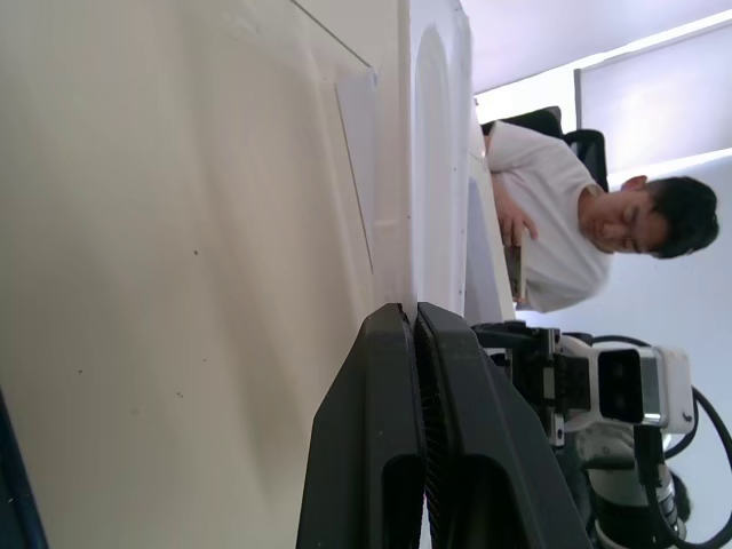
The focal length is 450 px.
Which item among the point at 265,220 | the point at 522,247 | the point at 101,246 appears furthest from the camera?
the point at 522,247

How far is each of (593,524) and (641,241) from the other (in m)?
0.739

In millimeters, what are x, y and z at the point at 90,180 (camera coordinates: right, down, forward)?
(-80, -28, 129)

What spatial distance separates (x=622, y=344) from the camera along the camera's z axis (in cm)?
26.1

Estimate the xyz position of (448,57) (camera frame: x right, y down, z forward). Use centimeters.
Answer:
(2.8, -7.5, 15.1)

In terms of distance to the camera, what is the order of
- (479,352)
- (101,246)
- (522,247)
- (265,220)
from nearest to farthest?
(479,352) < (101,246) < (265,220) < (522,247)

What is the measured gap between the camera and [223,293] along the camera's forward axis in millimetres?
171

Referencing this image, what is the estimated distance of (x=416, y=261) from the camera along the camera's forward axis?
0.093 metres

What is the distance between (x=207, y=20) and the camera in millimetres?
187

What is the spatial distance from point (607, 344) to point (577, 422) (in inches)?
2.10

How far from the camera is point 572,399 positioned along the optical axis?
0.276 m

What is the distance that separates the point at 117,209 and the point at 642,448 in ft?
0.954

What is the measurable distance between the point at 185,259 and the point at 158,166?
0.033 m

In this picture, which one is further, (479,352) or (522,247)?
(522,247)

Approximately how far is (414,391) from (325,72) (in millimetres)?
262

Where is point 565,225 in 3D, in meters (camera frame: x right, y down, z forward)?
(0.436, -0.114, 0.981)

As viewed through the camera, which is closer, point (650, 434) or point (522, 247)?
point (650, 434)

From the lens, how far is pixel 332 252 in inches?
10.04

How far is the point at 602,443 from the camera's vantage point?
1.125 ft

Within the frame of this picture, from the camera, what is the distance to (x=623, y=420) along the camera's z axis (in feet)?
0.828

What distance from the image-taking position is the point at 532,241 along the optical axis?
99.3 centimetres

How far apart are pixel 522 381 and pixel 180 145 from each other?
24.0 cm

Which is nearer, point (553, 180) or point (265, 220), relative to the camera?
point (265, 220)
